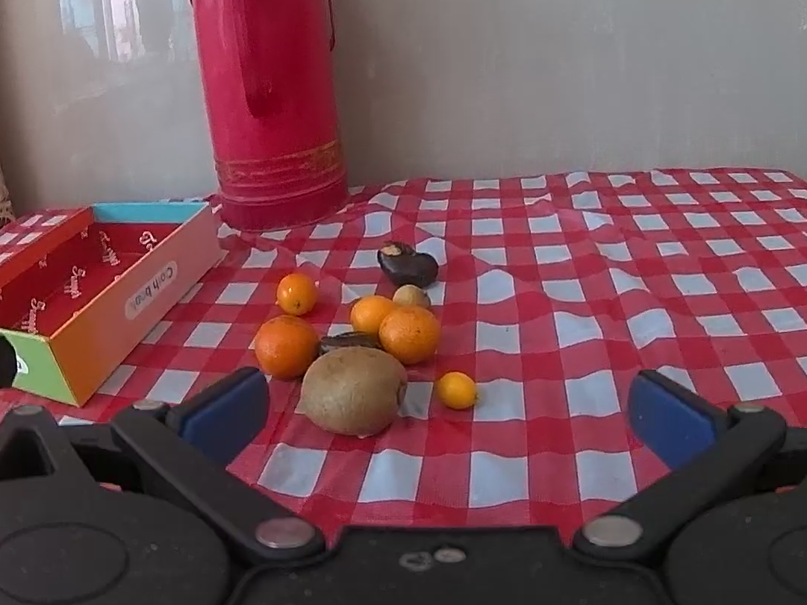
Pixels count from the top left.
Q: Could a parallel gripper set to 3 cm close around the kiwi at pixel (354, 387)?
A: no
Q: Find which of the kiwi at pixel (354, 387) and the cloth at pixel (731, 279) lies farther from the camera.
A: That would be the cloth.
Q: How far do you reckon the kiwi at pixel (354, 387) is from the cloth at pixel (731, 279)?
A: Just about 31.7 cm.
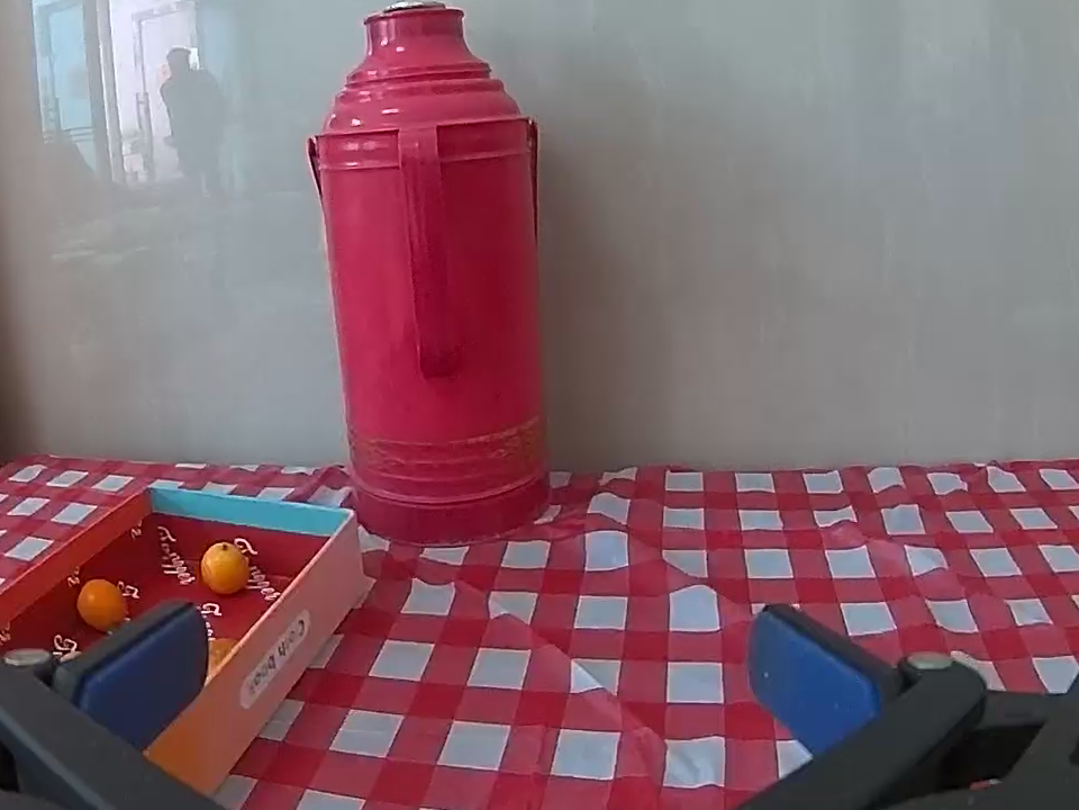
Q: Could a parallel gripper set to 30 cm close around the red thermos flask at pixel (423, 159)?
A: yes
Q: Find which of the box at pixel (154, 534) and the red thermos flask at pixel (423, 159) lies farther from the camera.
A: That would be the box.
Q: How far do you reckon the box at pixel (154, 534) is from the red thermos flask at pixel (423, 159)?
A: Just about 32.0 cm.
